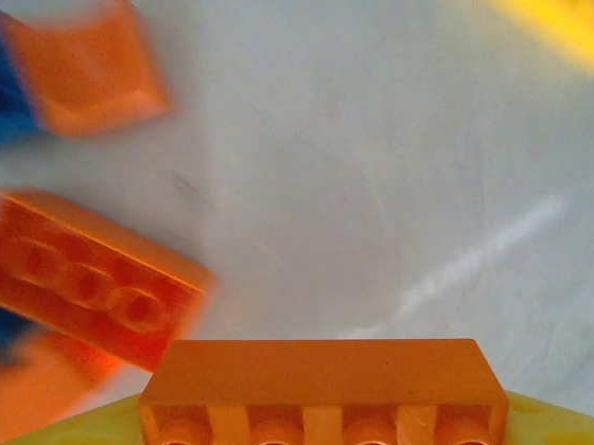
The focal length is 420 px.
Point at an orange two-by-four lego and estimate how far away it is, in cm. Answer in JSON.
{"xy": [349, 424], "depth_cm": 7.0}
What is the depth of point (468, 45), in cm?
13.6
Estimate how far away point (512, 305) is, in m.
0.15
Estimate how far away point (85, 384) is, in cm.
11.8
